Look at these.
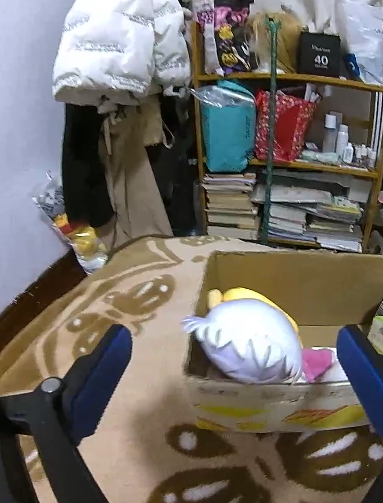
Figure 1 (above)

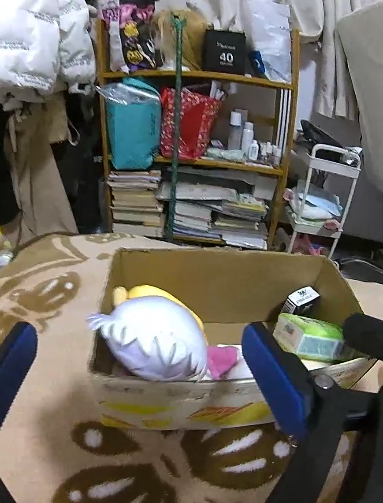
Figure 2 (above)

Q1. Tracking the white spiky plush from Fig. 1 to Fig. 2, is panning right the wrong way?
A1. yes

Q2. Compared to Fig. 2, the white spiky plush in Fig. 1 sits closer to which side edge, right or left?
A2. right

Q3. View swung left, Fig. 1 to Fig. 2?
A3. no

